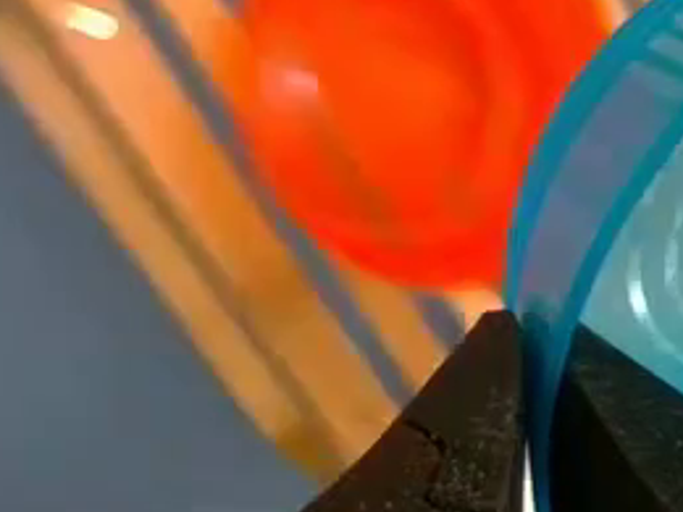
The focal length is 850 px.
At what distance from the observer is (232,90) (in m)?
0.252

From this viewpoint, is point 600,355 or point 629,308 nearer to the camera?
point 600,355

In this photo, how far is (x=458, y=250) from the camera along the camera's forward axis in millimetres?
259

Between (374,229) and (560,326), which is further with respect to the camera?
(374,229)

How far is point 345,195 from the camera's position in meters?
0.261

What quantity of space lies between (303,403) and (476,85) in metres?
0.115

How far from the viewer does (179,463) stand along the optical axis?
42.5 cm

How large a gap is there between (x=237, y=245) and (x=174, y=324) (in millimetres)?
172

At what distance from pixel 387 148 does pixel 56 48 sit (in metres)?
0.098

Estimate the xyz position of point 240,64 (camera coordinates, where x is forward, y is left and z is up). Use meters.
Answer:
(0.252, 0.029, 0.056)

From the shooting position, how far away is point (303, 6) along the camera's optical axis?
25.3 cm

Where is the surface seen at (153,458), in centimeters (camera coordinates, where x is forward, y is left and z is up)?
(42.0, 8.6, -9.4)

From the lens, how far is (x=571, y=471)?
3.32 inches

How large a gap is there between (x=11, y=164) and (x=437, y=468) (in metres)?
0.361

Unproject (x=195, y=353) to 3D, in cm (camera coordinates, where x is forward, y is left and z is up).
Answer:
(42.4, 6.8, -4.6)

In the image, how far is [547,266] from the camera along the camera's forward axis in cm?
9.7

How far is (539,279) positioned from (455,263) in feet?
0.522

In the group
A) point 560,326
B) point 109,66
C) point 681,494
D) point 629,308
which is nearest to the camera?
point 681,494

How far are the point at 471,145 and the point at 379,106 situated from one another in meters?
0.031

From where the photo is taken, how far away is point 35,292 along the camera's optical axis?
1.301 feet

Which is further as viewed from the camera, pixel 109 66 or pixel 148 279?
pixel 148 279

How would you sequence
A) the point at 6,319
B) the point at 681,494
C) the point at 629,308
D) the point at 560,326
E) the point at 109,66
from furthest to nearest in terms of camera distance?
the point at 6,319 → the point at 109,66 → the point at 629,308 → the point at 560,326 → the point at 681,494

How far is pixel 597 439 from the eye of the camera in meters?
0.074
